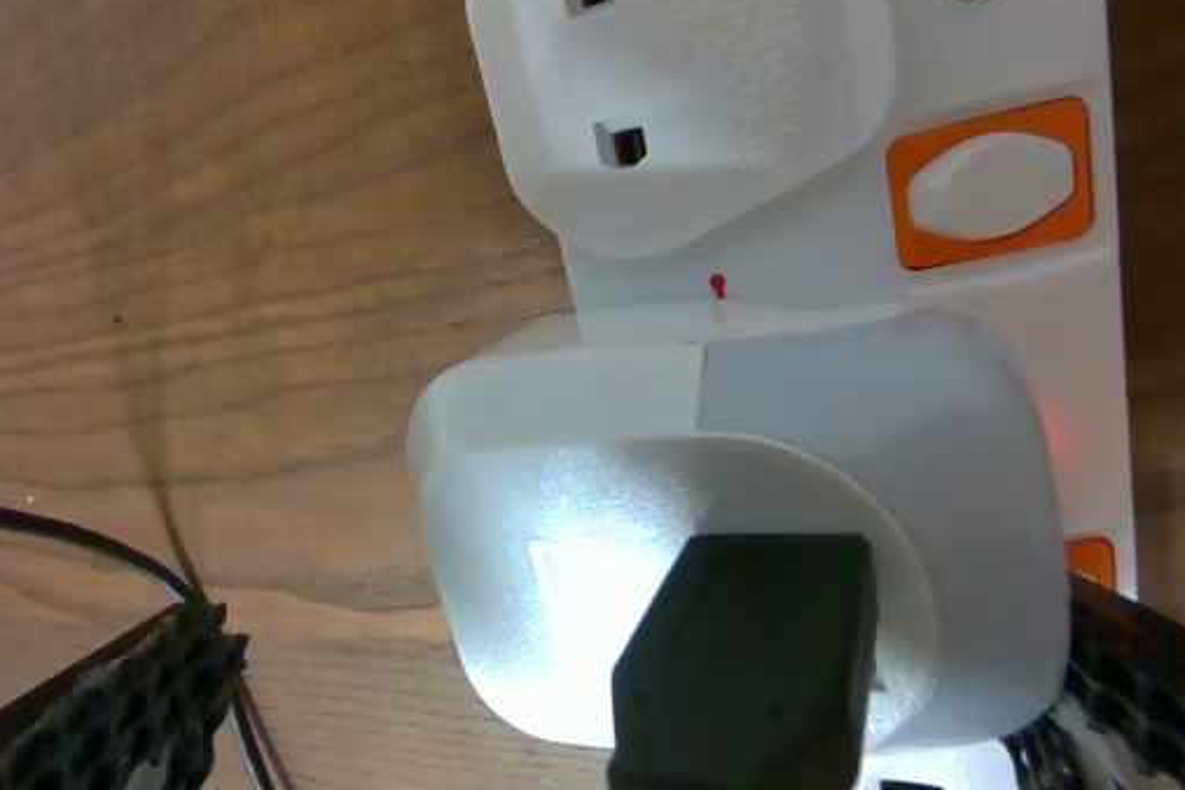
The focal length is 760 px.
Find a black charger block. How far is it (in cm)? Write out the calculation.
Pixel: (739, 664)
Edge pixels: (618, 661), (872, 661)
Apparent size = 872 - 618 = 254 px
True size ~ 1.9 cm
Depth = focal length * true size / apparent size = 760 * 1.9 / 254 = 5.7 cm
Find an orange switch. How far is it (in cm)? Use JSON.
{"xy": [992, 183], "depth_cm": 8.3}
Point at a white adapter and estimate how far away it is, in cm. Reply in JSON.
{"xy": [730, 510], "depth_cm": 7.0}
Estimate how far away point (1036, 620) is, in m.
0.07
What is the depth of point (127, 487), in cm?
20.1
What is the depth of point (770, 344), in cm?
7.5
